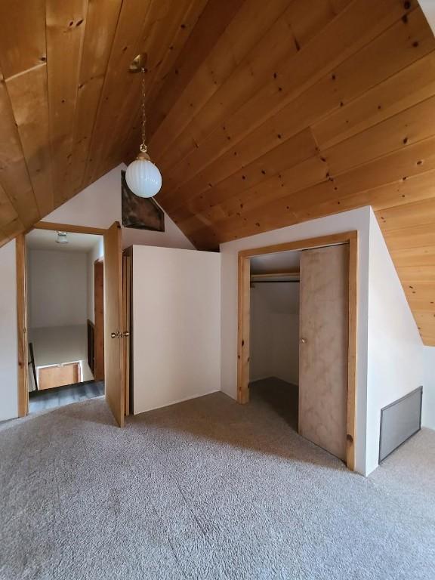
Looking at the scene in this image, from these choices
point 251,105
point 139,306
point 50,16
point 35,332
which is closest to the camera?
point 50,16

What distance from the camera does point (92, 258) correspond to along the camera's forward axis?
5.67 meters

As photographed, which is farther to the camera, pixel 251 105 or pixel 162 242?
pixel 162 242

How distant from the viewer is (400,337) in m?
2.24

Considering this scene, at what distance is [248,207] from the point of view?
2492 millimetres

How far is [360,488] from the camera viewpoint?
177 centimetres

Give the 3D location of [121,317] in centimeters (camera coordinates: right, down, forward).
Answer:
(-96, 27, 248)

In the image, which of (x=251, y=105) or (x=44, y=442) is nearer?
(x=251, y=105)

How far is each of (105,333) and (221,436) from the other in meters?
1.79

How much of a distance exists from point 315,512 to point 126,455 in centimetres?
148

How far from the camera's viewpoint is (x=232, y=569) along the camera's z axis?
4.10 feet

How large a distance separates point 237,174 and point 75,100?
1.27 m

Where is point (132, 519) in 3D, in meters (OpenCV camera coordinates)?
(-0.51, 1.39, 1.51)

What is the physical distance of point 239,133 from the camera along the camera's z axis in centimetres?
188

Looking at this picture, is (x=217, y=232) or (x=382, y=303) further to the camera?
(x=217, y=232)

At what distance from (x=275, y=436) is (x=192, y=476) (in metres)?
0.90

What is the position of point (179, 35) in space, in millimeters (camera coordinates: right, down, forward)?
(-240, -1601, 1568)

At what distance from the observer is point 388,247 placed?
1.98 m

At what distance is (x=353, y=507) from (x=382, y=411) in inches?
29.6

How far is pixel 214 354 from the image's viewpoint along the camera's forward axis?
3389mm

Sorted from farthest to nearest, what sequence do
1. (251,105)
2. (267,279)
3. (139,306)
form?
(267,279) → (139,306) → (251,105)

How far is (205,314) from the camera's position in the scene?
3318 millimetres

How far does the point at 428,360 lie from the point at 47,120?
3.72 m
